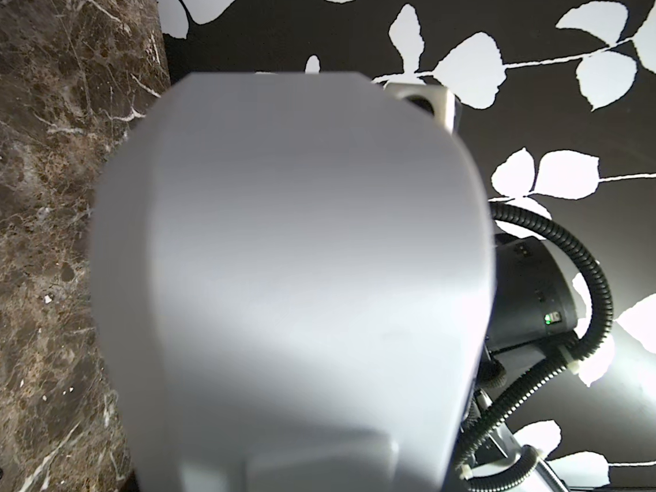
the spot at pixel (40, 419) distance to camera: 29.5 cm.
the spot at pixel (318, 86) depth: 6.0 cm.
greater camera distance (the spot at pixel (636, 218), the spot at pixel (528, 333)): The spot at pixel (636, 218).
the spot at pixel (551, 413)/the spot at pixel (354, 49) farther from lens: The spot at pixel (551, 413).
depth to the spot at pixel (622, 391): 69.1 cm.
